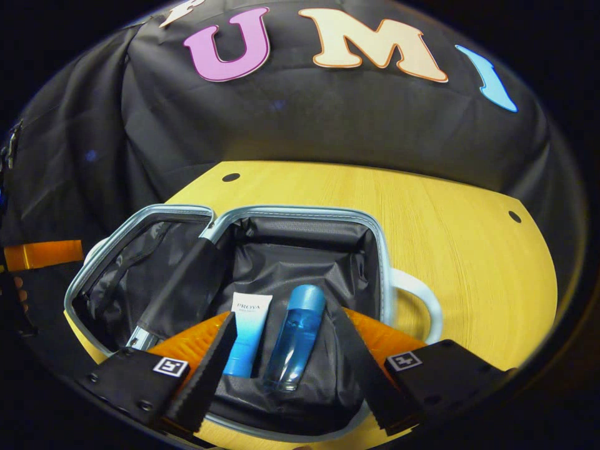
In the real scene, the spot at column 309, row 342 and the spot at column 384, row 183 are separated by forty-seven centimetres, point to point.
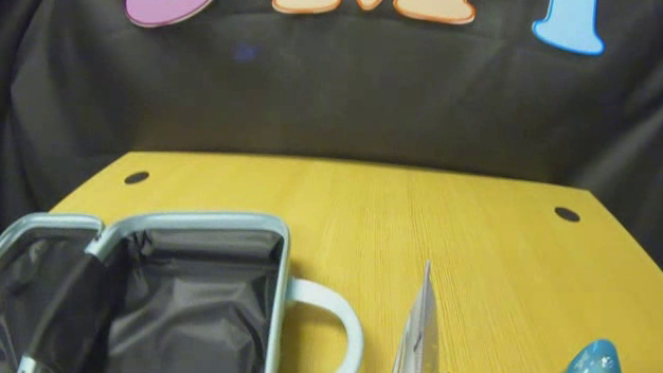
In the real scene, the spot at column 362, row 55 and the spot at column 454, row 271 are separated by forty-two centimetres, point to point.
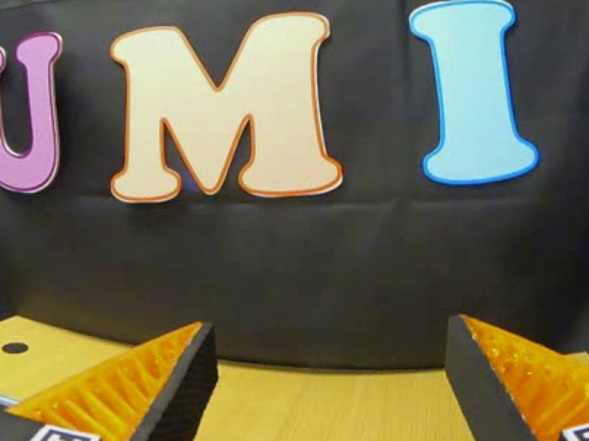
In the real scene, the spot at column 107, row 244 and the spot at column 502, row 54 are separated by seventy-three centimetres, point to point.
